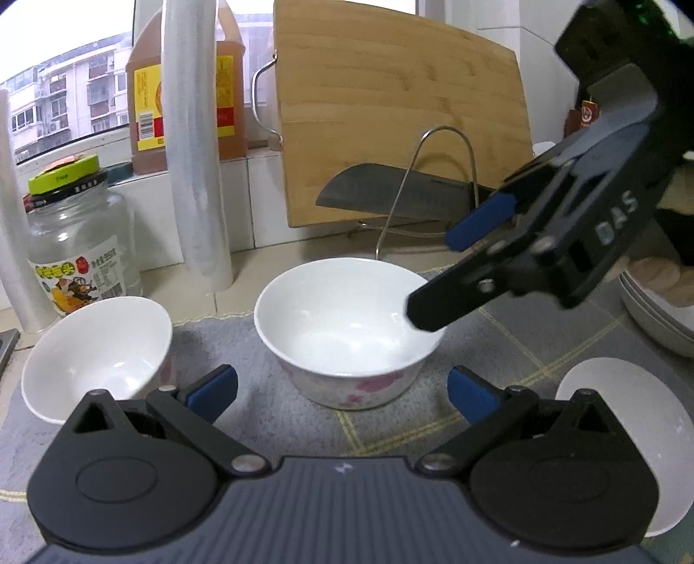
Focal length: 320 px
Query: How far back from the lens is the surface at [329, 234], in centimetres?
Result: Roughly 40.4 cm.
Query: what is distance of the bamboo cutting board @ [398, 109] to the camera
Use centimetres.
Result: I'd estimate 29.0 cm.
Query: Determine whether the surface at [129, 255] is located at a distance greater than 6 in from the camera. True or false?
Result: True.
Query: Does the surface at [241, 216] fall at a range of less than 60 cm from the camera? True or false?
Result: True.
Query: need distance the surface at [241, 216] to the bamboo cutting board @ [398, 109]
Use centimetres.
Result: Just about 20.7 cm.
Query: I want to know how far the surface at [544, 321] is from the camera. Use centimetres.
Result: The depth is 25.7 cm.
